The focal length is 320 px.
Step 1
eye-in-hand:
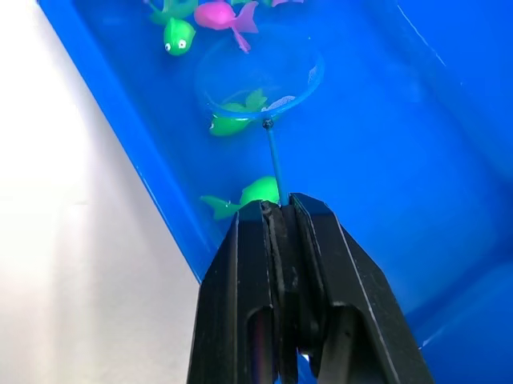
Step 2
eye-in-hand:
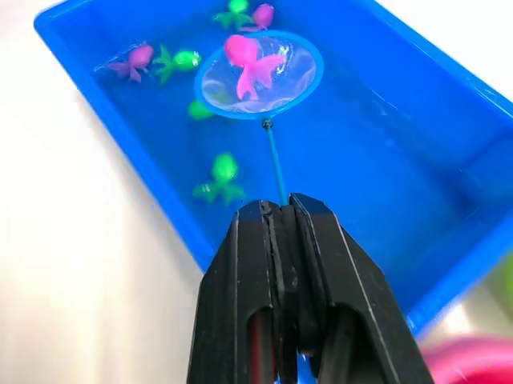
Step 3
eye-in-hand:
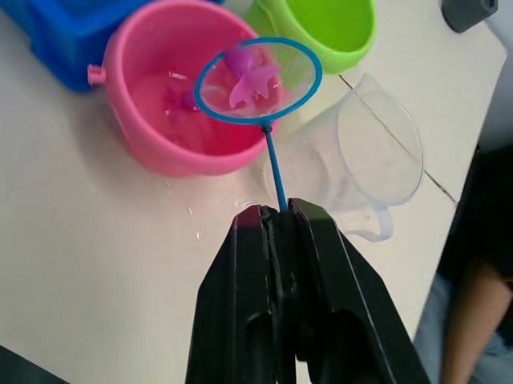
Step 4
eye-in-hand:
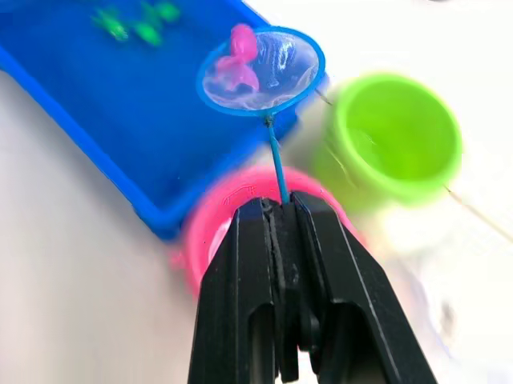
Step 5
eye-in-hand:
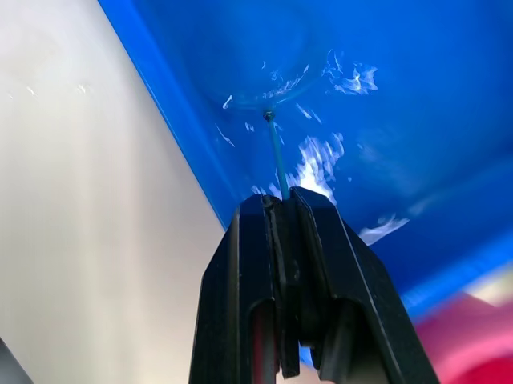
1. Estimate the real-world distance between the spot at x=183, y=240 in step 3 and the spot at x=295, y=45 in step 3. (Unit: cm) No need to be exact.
About 17 cm.
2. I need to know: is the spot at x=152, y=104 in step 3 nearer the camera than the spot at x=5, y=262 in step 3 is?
No.
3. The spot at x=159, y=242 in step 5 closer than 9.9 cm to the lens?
No.
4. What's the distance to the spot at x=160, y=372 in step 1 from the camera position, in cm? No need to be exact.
About 16 cm.
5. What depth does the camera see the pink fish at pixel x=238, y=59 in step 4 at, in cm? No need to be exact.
About 19 cm.
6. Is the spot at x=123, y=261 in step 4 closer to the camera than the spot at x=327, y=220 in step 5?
No.
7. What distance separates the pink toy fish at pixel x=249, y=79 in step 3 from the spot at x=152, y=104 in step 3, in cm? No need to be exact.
About 11 cm.
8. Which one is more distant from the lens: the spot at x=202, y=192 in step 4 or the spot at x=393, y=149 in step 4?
The spot at x=393, y=149 in step 4.
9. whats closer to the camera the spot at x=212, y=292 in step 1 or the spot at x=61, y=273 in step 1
The spot at x=212, y=292 in step 1.
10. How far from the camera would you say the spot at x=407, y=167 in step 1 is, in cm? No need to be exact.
About 18 cm.
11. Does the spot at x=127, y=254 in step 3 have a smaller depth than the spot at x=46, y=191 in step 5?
No.
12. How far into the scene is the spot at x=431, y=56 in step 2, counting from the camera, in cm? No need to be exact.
About 20 cm.
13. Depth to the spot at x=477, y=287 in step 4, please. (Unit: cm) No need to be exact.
About 29 cm.
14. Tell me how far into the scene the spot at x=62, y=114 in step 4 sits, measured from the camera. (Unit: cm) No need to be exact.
About 26 cm.
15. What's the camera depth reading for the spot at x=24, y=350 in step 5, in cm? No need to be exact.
About 19 cm.
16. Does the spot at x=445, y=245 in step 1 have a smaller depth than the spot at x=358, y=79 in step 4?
Yes.
